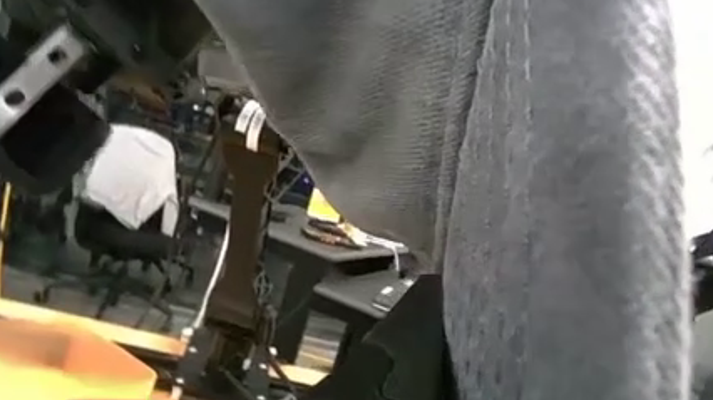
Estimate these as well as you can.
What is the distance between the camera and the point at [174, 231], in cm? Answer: 330.4
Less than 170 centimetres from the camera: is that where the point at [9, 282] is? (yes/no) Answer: no
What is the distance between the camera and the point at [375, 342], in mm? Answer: 72
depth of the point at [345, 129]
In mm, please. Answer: 118
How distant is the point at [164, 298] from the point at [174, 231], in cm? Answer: 40.7
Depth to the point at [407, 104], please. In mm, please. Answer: 102
